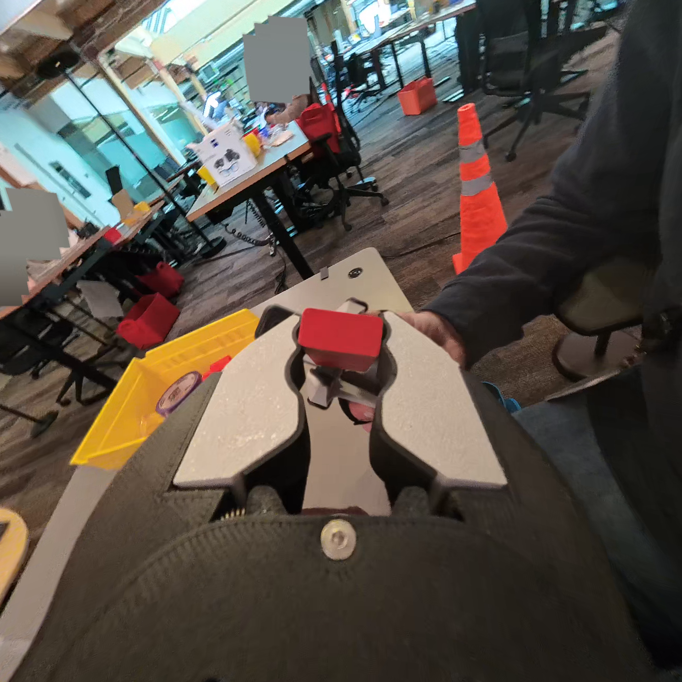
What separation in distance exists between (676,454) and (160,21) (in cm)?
767.6

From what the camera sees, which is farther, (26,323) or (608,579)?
(26,323)

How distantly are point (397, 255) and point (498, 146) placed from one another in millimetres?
1295

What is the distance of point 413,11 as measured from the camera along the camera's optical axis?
3646 millimetres

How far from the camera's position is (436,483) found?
62 mm

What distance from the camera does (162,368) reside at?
0.587m

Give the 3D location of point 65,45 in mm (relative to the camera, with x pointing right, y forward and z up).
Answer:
(-4541, 4717, 4863)

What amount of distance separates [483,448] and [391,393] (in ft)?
0.088

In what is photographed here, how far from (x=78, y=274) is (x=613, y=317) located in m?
2.831

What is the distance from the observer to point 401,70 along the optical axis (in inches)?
190.67

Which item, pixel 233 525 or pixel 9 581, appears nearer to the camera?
pixel 233 525

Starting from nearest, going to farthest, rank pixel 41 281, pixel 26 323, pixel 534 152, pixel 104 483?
pixel 104 483 < pixel 41 281 < pixel 534 152 < pixel 26 323

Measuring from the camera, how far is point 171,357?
568 millimetres

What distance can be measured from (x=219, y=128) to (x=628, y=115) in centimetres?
178.1

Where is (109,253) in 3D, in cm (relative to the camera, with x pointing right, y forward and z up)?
(-218.3, 269.9, 82.3)

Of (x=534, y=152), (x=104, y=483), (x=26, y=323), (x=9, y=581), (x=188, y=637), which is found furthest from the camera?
(x=26, y=323)

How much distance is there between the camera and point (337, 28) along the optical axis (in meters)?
4.869

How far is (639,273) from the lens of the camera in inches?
10.97

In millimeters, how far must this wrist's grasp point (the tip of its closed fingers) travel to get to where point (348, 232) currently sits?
2386

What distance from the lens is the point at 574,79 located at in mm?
2310

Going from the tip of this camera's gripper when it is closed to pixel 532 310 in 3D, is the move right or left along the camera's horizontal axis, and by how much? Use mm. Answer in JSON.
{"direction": "right", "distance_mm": 214}

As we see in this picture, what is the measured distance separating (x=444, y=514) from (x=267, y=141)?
2.269 m

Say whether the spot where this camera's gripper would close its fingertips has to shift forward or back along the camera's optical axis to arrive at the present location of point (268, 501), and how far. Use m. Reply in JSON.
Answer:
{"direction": "back", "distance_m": 0.085}

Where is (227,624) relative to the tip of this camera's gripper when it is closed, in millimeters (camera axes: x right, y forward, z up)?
(-16, -102, -50)

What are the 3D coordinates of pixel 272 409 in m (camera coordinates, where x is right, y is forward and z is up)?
(-0.019, 0.079, -0.019)

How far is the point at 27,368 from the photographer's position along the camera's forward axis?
210.0cm

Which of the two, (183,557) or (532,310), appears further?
(532,310)
